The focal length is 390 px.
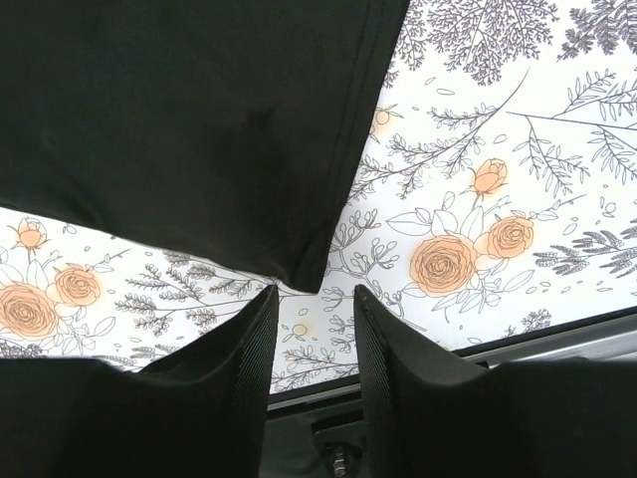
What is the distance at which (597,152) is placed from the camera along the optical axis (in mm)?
205

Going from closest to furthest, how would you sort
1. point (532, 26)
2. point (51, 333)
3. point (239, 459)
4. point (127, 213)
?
1. point (239, 459)
2. point (532, 26)
3. point (127, 213)
4. point (51, 333)

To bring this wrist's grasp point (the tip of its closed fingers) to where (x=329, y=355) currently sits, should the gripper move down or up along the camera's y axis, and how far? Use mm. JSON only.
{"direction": "down", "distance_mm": 54}

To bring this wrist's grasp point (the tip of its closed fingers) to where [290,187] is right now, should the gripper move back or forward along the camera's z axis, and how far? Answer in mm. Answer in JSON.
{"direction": "forward", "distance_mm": 61}

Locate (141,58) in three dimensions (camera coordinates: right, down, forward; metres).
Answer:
(-0.085, -0.089, 0.185)

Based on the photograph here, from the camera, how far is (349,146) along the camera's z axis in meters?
0.202

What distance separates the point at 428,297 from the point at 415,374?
0.179 m

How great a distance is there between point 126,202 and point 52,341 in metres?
0.116

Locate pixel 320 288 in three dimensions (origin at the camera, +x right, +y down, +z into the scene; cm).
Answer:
(0.1, 2.7, 23.6)

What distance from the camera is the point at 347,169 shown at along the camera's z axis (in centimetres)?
20.6

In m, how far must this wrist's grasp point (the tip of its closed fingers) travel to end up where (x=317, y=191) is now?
0.078

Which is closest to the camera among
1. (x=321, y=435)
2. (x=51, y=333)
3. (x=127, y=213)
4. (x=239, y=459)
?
(x=239, y=459)

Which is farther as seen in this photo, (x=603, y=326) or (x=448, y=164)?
(x=603, y=326)

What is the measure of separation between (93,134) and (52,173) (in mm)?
33

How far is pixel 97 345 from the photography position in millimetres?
253

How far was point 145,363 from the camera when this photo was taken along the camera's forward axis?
25.9 cm

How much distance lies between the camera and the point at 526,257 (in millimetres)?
229

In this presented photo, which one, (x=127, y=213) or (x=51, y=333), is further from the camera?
(x=51, y=333)

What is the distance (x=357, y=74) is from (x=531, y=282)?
0.160 m

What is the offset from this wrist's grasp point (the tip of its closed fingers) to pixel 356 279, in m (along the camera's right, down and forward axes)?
(0.024, 0.002, 0.085)

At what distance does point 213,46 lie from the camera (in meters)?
0.184

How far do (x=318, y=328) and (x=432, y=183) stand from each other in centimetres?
11.2

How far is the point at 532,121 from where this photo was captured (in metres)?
0.199

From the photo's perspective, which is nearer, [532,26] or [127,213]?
[532,26]

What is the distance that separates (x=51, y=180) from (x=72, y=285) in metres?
0.066

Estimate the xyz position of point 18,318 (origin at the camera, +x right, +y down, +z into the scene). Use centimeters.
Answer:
(-19.0, 4.7, 24.4)

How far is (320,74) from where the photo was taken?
0.619ft
